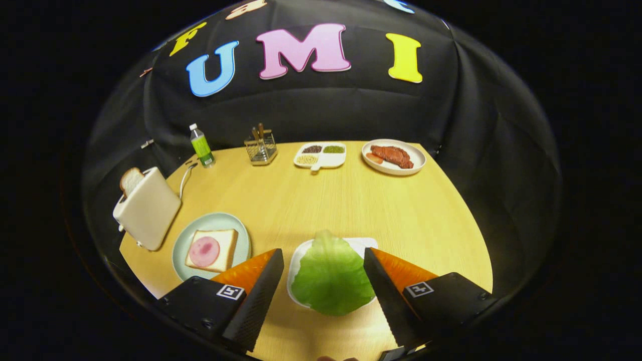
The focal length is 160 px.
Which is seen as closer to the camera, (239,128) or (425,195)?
(425,195)

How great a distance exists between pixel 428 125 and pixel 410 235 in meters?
0.64

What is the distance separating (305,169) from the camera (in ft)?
1.56

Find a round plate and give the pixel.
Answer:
(213, 222)

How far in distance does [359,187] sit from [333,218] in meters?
0.12

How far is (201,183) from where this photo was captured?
1.522 ft

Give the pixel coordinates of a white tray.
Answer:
(363, 244)

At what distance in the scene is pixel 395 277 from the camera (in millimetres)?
89

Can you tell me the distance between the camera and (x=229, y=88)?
49.8cm

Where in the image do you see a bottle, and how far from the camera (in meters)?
[201, 145], 0.495 meters

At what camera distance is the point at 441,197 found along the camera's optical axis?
1.095ft

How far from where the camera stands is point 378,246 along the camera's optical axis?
10.10 inches

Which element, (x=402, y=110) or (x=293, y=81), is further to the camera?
(x=402, y=110)

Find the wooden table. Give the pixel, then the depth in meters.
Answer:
(321, 200), 0.363 meters

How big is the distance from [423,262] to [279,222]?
11.30 inches

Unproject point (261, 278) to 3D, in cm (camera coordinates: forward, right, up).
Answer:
(9.0, -4.5, -7.2)

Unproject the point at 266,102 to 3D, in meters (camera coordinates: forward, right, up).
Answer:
(0.563, -0.247, 0.402)

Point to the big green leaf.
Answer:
[328, 276]

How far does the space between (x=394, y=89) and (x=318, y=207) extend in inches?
23.68

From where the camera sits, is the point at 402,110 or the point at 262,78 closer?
the point at 262,78

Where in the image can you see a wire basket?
(261,148)

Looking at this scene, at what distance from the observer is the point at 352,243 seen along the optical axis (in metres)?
0.26

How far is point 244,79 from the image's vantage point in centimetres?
47.6
